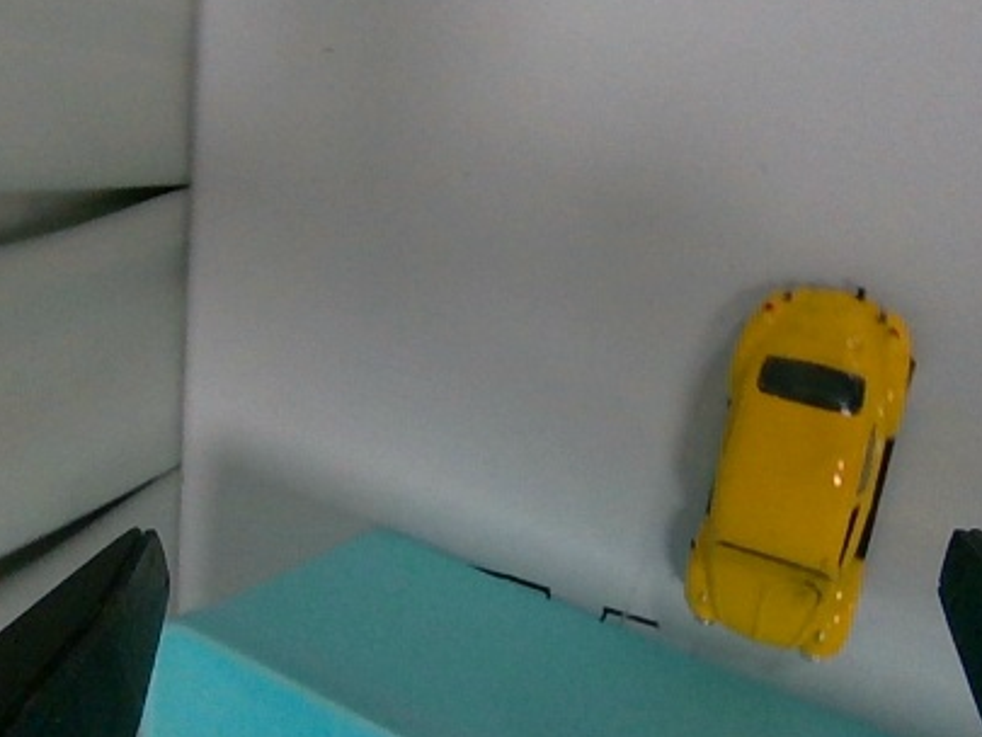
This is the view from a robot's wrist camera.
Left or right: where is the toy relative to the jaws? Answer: My answer: right.
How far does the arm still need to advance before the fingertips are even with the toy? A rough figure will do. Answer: It's 11 cm.
